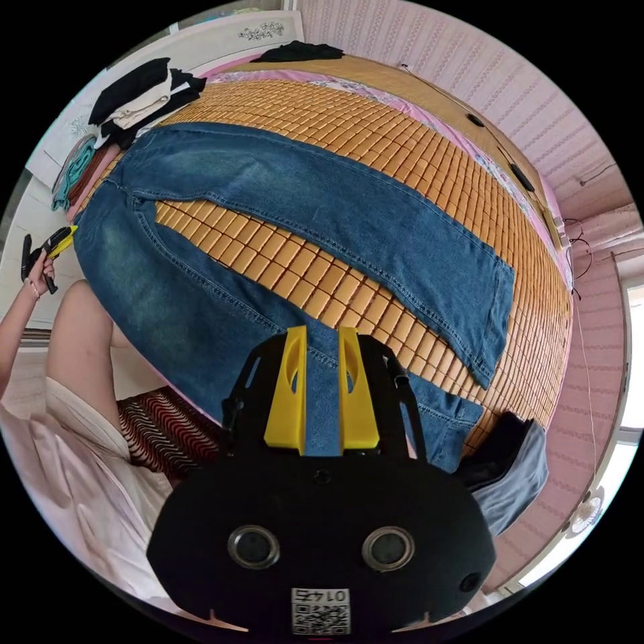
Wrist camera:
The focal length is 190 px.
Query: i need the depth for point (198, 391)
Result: Roughly 249 mm
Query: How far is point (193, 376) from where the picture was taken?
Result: Roughly 247 mm
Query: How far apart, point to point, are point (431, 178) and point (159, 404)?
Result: Roughly 955 mm
